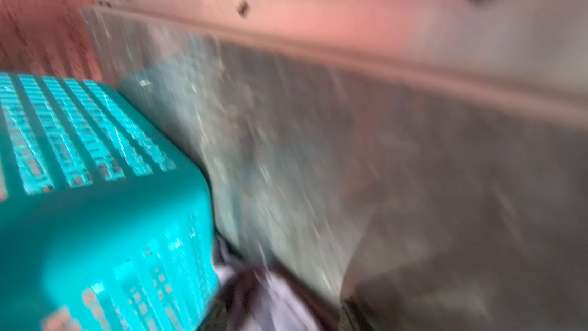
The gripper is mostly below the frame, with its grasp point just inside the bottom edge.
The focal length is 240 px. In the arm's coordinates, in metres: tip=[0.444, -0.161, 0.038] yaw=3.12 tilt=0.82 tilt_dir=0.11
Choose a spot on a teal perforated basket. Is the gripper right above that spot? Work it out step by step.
Teal perforated basket: at (80, 278)
Spot straight below the gripper: (318, 282)
Offset right in the image ≈ -0.063 m
Offset up in the image ≈ 0.011 m
Image right, in the arm's axes = (cos(yaw), sin(yaw)) = (cos(3.12), sin(3.12)) = (-1.000, 0.022)
Image up, in the arm's axes = (-sin(yaw), cos(yaw)) = (-0.022, -1.000)
Move = offset right × image right + offset up × image up = -0.063 × (-1.000, 0.022) + 0.011 × (-0.022, -1.000) = (0.063, -0.012) m
Goal = tip + move = (0.444, -0.161) + (0.063, -0.012) = (0.507, -0.173) m
Distance to move = √(0.063² + (-0.012)²) = 0.064 m
Lined up (within 0.02 m)? 0.064 ≥ 0.02, so no
